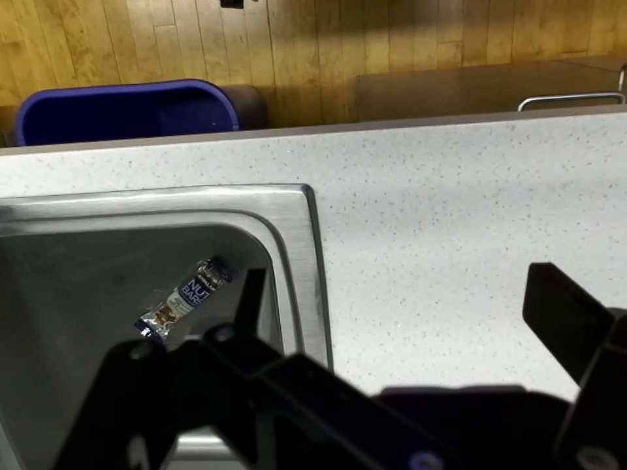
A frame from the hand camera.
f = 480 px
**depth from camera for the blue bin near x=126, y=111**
About 831 millimetres

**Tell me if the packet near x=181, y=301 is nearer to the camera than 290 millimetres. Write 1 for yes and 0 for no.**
0

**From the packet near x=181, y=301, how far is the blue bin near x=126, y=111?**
About 402 millimetres

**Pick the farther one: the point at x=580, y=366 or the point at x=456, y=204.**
The point at x=456, y=204

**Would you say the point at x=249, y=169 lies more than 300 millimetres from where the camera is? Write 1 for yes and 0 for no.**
1

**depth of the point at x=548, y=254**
About 428 millimetres

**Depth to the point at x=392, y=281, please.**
About 449 millimetres

